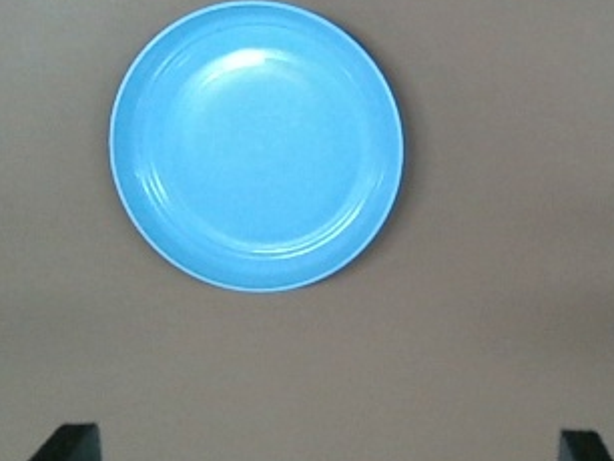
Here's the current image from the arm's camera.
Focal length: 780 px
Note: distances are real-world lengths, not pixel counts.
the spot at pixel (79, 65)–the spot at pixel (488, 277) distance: 323 millimetres
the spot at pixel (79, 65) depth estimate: 550 millimetres
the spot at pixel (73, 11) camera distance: 542 millimetres
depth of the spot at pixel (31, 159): 570 millimetres
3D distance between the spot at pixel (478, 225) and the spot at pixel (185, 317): 222 millimetres
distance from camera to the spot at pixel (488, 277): 546 millimetres
